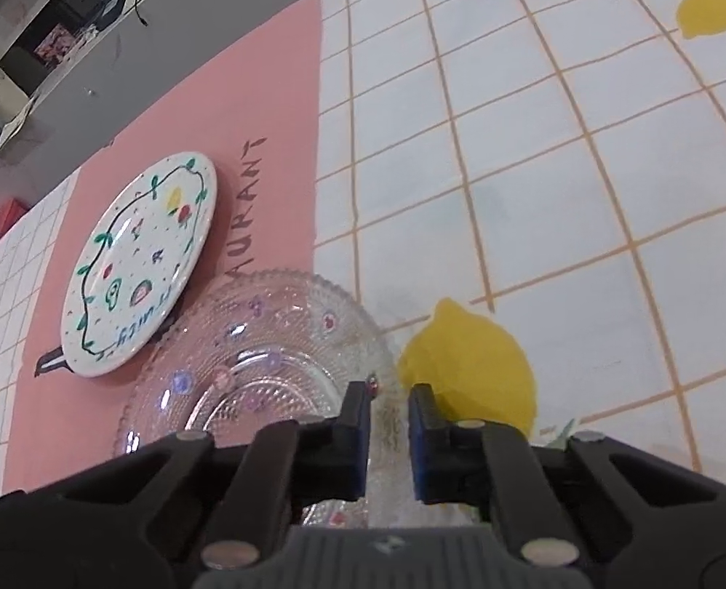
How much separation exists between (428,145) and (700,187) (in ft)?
0.358

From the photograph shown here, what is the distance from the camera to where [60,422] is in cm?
29.1

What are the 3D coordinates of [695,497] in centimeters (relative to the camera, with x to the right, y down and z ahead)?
(4.8, 3.0, 6.5)

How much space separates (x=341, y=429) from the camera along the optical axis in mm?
102

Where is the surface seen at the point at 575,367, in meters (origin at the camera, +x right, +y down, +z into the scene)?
(0.059, 0.021, 0.145)

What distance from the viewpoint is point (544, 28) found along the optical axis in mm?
207

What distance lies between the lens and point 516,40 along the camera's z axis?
0.701 ft

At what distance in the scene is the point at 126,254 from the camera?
30.9 cm

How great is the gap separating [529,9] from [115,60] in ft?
4.671

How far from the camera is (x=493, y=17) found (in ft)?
0.748

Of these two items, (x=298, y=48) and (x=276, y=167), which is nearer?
(x=276, y=167)

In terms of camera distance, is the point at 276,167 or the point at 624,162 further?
the point at 276,167

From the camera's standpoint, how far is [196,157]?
11.80 inches

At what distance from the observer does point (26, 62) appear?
4.966ft

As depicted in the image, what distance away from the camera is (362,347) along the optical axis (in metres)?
0.176

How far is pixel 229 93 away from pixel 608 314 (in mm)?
286

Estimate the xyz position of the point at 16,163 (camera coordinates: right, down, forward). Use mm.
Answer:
(-1189, -430, 1553)

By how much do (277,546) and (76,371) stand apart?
10.24 inches

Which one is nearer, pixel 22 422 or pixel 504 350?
pixel 504 350

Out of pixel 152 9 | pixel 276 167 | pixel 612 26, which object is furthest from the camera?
pixel 152 9

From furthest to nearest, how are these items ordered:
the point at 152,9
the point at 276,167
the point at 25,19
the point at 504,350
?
the point at 25,19
the point at 152,9
the point at 276,167
the point at 504,350

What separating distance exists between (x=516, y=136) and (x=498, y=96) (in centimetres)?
2.5

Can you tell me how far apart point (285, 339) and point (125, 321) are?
5.20 inches
